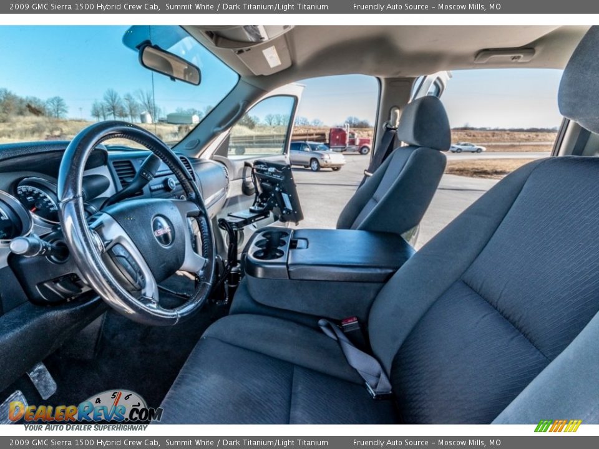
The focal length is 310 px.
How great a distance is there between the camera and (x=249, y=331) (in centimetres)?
94

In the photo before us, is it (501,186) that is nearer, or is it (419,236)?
(501,186)

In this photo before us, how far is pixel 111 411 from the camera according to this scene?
3.59 ft

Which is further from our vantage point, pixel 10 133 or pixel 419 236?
pixel 419 236

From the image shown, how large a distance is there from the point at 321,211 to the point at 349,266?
7.41ft

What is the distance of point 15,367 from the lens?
903 millimetres

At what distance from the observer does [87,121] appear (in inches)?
48.4

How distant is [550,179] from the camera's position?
0.73 m

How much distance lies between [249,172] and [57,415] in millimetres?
2161

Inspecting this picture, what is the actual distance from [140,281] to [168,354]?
2.21 ft

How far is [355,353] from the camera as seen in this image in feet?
2.97

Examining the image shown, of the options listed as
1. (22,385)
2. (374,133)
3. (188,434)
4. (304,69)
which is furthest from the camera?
(374,133)

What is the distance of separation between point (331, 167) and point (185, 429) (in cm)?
362

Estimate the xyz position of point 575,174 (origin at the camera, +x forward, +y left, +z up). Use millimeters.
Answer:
(688, -605, 110)

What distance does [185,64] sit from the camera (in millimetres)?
1868

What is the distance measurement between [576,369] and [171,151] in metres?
1.12

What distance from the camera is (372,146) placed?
2.83 meters

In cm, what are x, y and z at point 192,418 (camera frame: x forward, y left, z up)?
(68, 23, -42)

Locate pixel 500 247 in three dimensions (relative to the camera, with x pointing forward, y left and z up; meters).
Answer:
(0.77, -0.49, -0.06)

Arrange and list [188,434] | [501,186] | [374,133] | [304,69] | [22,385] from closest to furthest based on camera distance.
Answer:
[188,434], [501,186], [22,385], [304,69], [374,133]

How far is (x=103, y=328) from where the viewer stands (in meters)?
1.38

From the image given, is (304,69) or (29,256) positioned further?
(304,69)

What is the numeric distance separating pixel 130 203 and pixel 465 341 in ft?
3.07
